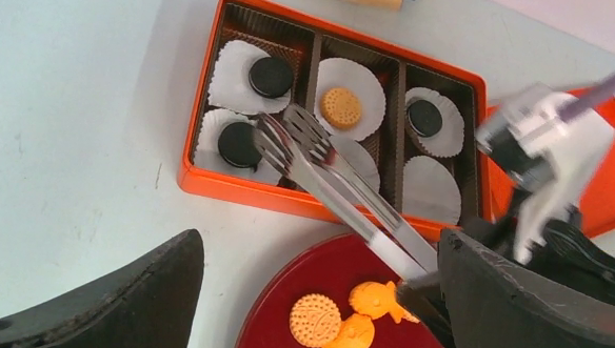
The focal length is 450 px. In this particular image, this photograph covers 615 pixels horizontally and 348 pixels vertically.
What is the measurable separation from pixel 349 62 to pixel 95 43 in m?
0.264

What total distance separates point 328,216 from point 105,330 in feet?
1.221

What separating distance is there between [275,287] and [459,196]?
0.785 feet

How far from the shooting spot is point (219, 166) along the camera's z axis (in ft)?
1.442

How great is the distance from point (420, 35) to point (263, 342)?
1.433ft

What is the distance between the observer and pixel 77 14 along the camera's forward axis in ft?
1.478

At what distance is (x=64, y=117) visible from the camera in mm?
414

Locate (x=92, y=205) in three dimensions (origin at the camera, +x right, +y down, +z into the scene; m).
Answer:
(-0.186, 0.028, 0.398)

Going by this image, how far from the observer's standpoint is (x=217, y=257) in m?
0.420

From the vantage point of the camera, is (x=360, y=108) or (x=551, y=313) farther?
(x=360, y=108)

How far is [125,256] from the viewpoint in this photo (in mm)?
394

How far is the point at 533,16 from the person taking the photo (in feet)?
2.296

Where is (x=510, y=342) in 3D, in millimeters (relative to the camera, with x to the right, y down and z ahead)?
(41, 34, 89)

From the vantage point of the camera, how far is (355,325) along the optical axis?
1.388 feet

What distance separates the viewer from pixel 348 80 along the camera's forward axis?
0.519 metres

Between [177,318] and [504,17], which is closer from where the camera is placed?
[177,318]

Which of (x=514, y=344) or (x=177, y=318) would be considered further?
(x=177, y=318)

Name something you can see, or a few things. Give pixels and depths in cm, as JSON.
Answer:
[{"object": "black cookie", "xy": [239, 144], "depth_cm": 44.7}, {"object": "orange box", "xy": [192, 146], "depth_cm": 39.6}]
